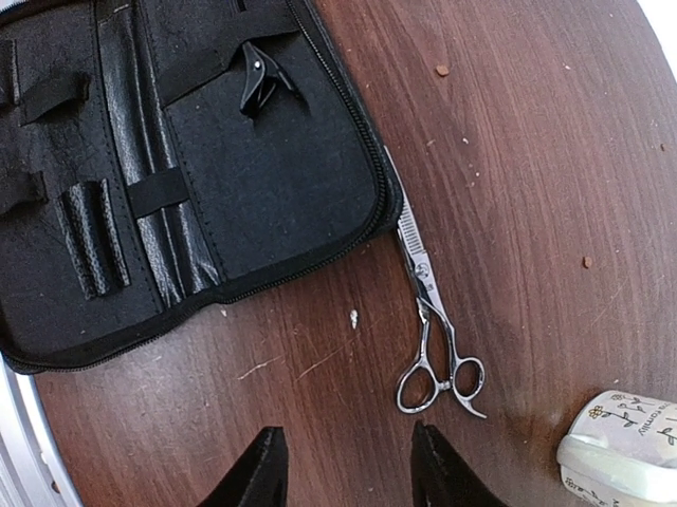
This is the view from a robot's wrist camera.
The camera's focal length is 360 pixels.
Point <260, 385> and the cup located at <624, 444> sit about 8.7 inches from each other.
The camera's distance to the cup located at <624, 444> comes out to 6.0 inches.
The camera's distance to the open black zip case located at <264, 180> comes out to 6.1 inches.
The range from the camera to point <492, 402> is 7.6 inches.
From the open black zip case located at <264, 180> to point <179, 241> it is 1.9 inches.
The camera's distance to point <179, 241> comes out to 6.0 inches.
Relative to the camera, point <253, 289> sits at a depth of 5.7 inches.
